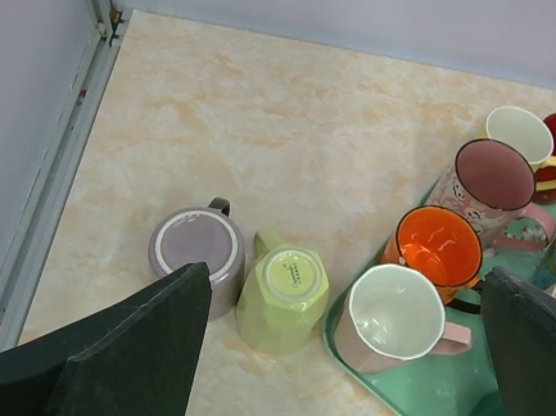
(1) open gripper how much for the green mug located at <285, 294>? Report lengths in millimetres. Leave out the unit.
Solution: 72
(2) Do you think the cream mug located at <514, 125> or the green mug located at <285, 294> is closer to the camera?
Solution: green mug
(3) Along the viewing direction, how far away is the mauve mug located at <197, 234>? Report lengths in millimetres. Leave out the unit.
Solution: 446
